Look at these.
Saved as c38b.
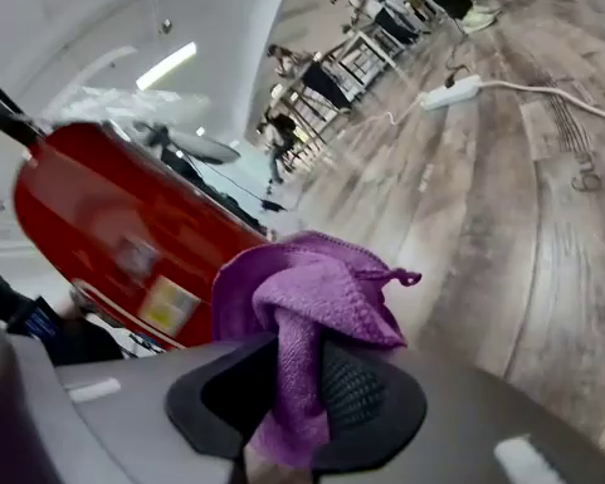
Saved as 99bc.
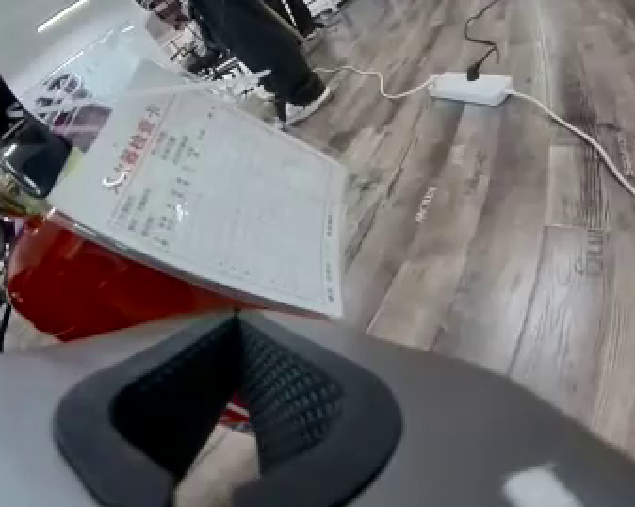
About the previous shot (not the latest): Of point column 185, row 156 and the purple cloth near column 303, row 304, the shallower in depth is the purple cloth near column 303, row 304.
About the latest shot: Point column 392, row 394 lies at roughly 3 inches from the camera.
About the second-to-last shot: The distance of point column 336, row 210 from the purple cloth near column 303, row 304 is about 22 inches.
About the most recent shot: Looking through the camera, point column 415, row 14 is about 49 inches away.
